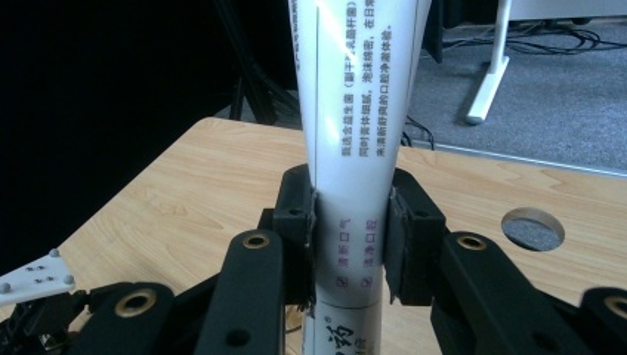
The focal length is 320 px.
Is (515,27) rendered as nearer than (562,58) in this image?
No

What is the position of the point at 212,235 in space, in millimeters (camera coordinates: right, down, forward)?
(-124, 73, 397)

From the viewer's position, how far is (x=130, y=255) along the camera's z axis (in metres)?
0.410

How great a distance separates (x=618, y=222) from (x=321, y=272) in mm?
330

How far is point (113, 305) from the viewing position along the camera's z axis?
56 millimetres

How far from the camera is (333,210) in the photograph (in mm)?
86

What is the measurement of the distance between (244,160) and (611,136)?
4.090 ft

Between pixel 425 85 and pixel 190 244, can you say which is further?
pixel 425 85

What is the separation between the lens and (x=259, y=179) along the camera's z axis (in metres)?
0.448

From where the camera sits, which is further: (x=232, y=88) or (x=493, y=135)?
(x=232, y=88)

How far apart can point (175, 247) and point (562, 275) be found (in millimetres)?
401

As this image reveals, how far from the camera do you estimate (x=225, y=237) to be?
390 millimetres

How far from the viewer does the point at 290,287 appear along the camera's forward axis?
79 millimetres

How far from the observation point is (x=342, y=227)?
87 millimetres

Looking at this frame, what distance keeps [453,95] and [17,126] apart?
60.14 inches

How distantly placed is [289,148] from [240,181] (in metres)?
0.087

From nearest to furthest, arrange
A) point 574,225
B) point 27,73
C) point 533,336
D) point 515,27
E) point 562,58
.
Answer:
point 533,336 → point 574,225 → point 27,73 → point 562,58 → point 515,27

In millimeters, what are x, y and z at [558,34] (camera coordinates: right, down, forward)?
(1199, -696, 1559)

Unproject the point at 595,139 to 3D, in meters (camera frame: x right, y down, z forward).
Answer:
(0.950, -0.126, 1.074)

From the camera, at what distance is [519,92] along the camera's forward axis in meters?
1.333

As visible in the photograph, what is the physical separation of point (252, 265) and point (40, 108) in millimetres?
1067

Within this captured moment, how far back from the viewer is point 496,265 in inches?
2.46

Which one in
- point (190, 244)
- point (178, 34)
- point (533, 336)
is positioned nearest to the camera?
point (533, 336)
